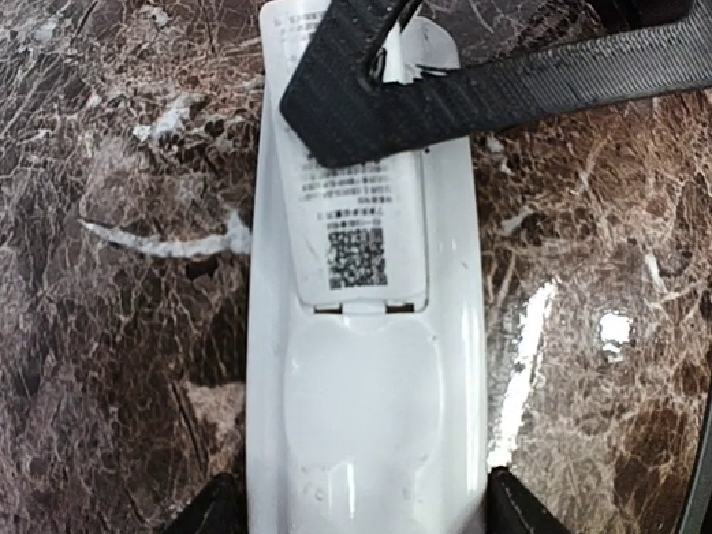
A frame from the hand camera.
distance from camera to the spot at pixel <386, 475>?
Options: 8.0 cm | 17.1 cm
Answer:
8.0 cm
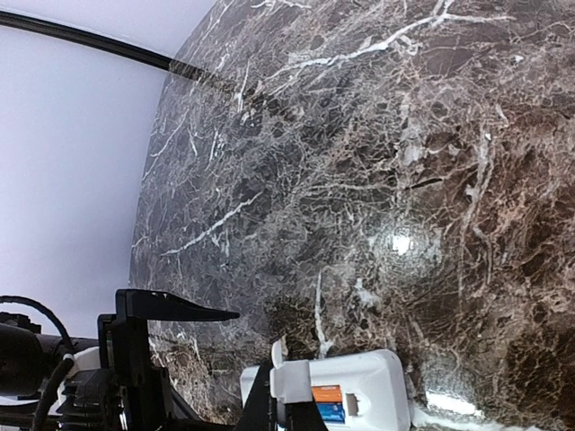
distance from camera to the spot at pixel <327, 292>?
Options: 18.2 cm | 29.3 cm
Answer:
18.2 cm
